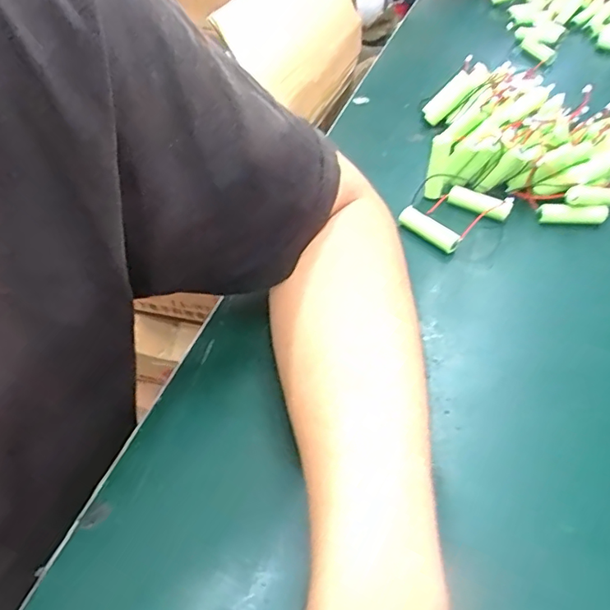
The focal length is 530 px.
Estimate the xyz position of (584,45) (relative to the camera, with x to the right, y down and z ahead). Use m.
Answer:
(0.367, -0.341, 0.694)

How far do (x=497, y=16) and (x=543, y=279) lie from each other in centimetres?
56.4

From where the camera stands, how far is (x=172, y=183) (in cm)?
23.4

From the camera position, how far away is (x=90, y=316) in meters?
0.26

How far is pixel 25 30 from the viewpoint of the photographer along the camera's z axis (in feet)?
0.56

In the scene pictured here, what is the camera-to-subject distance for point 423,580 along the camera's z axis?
0.21 meters

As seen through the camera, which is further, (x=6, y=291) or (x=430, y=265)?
(x=430, y=265)

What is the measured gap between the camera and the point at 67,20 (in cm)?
17.6

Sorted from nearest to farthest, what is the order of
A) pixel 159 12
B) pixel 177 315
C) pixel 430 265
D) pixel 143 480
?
pixel 159 12, pixel 143 480, pixel 430 265, pixel 177 315

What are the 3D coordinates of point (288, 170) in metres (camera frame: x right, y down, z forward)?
(-0.009, -0.069, 0.272)

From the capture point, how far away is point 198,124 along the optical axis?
231 millimetres

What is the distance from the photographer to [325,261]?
293 millimetres

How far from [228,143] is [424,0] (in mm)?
824

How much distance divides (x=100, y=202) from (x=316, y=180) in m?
0.12

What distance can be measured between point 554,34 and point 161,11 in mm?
678

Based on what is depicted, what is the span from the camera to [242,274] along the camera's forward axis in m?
0.29

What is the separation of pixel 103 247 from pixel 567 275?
1.053 feet

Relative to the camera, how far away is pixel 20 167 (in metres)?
0.19

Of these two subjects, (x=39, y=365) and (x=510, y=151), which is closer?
(x=39, y=365)

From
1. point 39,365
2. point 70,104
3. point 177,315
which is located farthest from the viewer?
point 177,315

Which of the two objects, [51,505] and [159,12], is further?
[51,505]

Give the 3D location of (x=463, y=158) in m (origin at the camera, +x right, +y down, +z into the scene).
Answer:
(0.132, -0.122, 0.440)

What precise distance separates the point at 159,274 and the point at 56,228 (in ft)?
0.21
